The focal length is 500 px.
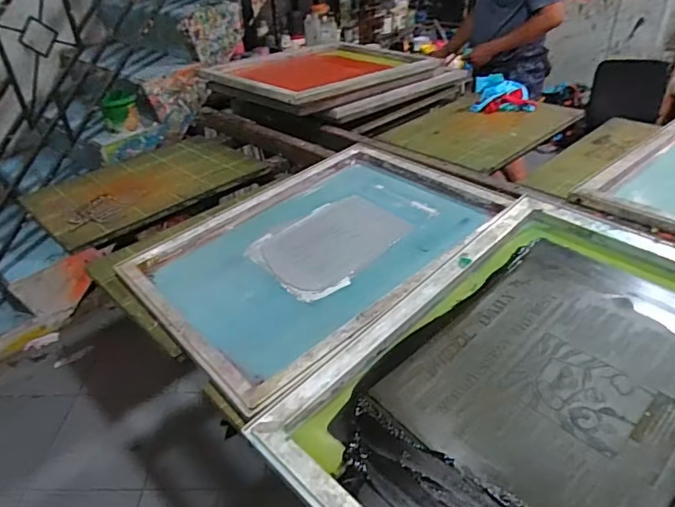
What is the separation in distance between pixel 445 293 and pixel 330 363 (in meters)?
0.249

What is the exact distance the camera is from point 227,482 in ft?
5.425

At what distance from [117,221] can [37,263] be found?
1.493 meters

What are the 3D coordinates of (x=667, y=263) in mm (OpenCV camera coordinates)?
(580, 18, 907)

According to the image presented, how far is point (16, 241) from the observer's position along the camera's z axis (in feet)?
8.207

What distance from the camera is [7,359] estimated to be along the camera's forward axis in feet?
7.868

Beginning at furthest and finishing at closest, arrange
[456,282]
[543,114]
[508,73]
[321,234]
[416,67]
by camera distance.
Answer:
[508,73] → [416,67] → [543,114] → [321,234] → [456,282]

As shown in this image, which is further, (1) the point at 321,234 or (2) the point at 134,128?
(2) the point at 134,128

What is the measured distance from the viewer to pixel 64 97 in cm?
247.6

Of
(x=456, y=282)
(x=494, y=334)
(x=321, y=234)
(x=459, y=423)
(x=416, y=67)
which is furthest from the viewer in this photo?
(x=416, y=67)

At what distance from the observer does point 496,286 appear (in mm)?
910

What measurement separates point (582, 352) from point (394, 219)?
0.491 metres

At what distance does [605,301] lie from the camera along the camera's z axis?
0.846m

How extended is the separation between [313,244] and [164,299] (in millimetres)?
328

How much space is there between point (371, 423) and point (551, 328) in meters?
0.336

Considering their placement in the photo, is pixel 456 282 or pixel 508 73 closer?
pixel 456 282

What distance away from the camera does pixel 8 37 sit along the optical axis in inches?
87.40

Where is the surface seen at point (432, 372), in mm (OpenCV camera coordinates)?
(144, 180, 764)

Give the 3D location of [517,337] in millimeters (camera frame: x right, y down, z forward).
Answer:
(285, 134, 805)

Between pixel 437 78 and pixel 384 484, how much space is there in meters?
1.850

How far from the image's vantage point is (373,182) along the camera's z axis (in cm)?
132.3

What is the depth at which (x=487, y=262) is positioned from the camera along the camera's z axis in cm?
94.2

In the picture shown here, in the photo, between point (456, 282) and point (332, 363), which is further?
point (456, 282)
